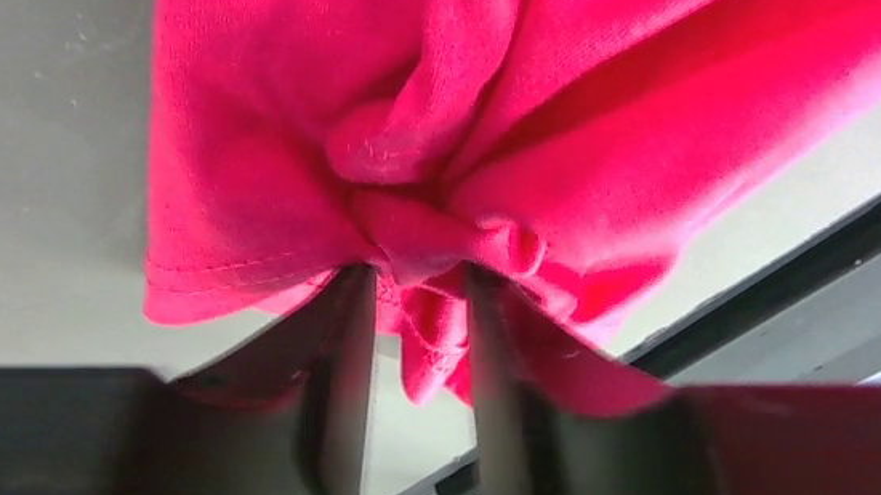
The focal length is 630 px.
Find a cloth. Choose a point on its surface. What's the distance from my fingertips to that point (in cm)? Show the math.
Where the fingertips would meet: at (419, 264), depth: about 14.9 cm
Cloth: at (508, 34), depth: about 9.9 cm
Forward = object depth - fingertip depth = 9.9 - 14.9 = -5.0 cm
Right of the fingertips: about 1.4 cm
Down from the fingertips: about -4.3 cm
Straight-line distance = sqrt(forward^2 + right^2 + down^2) = sqrt((-5.0)^2 + 1.4^2 + (-4.3)^2) = 6.7 cm
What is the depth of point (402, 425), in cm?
23.2
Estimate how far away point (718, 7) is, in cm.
9.6
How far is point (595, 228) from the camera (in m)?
0.106
